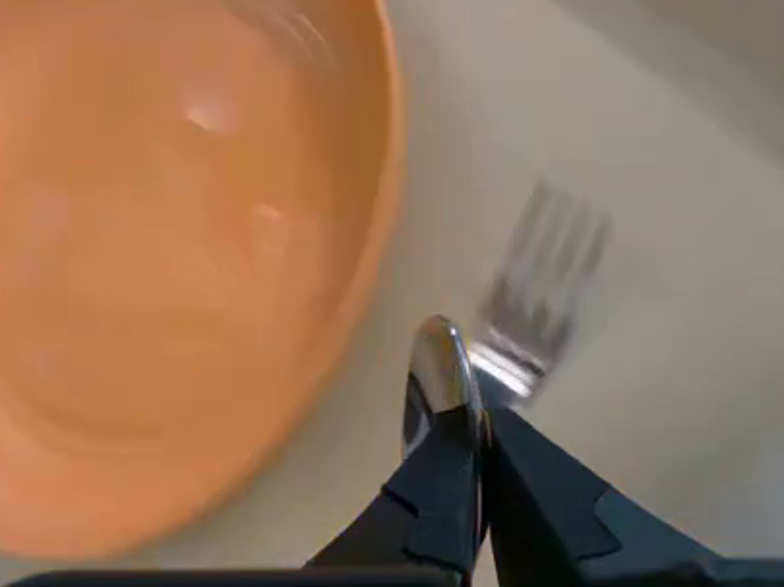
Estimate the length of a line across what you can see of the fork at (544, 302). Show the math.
Physical size ≈ 2.7 cm
Edge pixels: (494, 281), (577, 317)
Size in the image = sqrt((577 - 494)^2 + (317 - 281)^2) = 90 px
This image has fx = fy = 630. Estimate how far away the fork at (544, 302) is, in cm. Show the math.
Depth = focal length * physical size / size in the image = 630 * 2.7 / 90 = 18.9 cm
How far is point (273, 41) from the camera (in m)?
0.230
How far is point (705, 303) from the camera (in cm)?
17.0
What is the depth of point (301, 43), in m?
0.223
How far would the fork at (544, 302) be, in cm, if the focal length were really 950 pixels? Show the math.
Depth = focal length * physical size / size in the image = 950 * 2.7 / 90 = 28.5 cm
